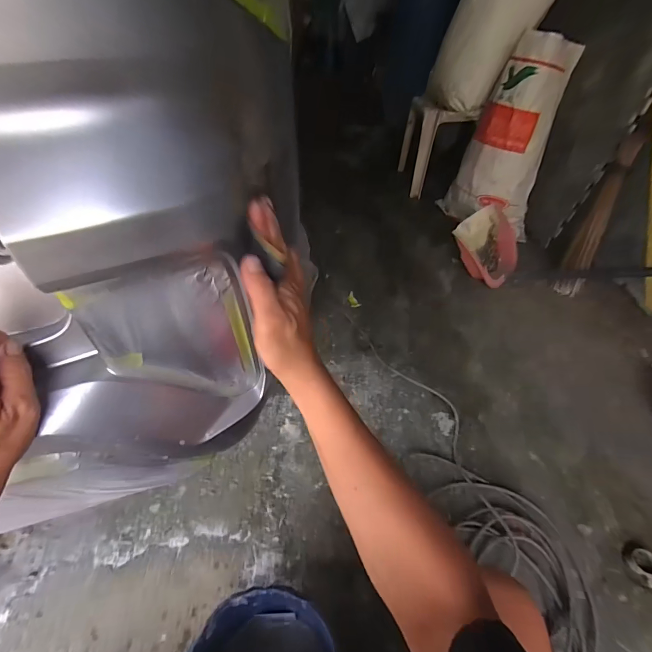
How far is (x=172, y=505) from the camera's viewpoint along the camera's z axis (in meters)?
0.875

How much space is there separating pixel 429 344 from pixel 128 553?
39.24 inches

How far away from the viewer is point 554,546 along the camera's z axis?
2.597ft

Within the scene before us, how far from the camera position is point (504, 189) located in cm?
152.9

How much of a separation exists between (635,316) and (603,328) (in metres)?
0.094

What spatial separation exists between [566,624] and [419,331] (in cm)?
78.2

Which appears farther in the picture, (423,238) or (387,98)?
(387,98)

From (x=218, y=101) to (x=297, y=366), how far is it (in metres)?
0.299

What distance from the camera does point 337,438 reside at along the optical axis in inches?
13.02

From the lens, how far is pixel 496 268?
57.05 inches

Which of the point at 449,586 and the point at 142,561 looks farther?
the point at 142,561

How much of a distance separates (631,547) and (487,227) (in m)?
1.063

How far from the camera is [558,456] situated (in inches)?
35.55

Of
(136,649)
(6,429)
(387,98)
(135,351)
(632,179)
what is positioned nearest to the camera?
(6,429)

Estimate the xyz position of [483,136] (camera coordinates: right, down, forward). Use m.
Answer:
(0.649, -0.784, 1.521)

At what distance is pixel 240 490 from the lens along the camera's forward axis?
0.897m

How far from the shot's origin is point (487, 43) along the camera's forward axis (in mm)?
1458

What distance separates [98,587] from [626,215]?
183.0 centimetres

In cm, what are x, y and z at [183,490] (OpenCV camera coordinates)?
(-35.0, 40.4, 90.3)

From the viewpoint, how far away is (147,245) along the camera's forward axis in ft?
0.989

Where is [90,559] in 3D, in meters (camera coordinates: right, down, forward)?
(-0.512, 0.506, 0.799)

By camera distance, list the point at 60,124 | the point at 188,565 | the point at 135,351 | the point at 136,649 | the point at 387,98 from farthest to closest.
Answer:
the point at 387,98 → the point at 188,565 → the point at 136,649 → the point at 135,351 → the point at 60,124
